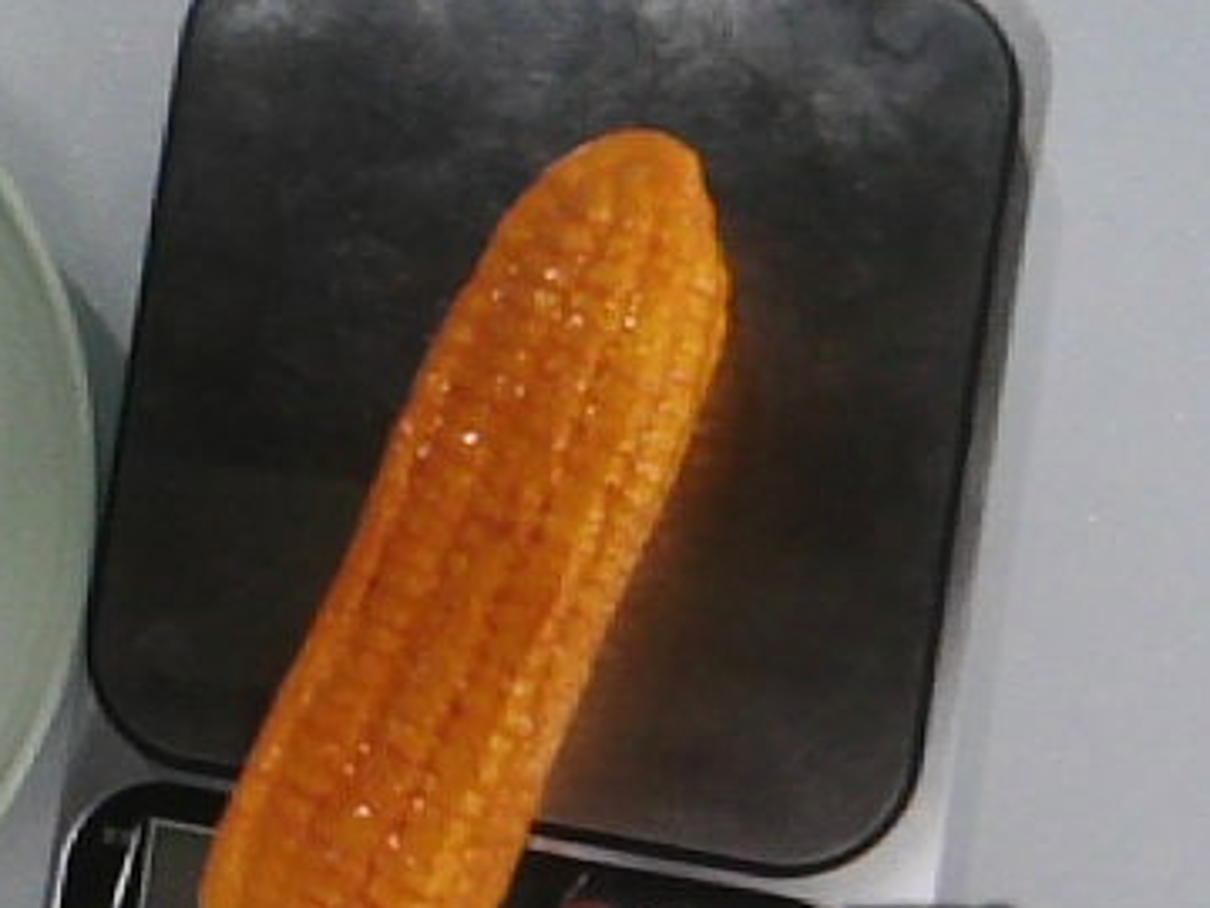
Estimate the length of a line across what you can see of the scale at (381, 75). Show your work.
Real size ~ 13.8 cm
Edges: (108, 498), (955, 608)
Size in pixels = sqrt((955 - 108)**2 + (608 - 498)**2) = 854 px
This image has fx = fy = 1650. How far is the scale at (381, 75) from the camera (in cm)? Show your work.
Distance from the camera = focal length * real size / size in pixels = 1650 * 13.8 / 854 = 26.7 cm
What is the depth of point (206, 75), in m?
0.280
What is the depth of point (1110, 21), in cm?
29.2
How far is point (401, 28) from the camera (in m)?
0.274
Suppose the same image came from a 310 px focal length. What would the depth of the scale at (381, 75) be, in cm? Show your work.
Distance from the camera = focal length * real size / size in pixels = 310 * 13.8 / 854 = 5.0 cm
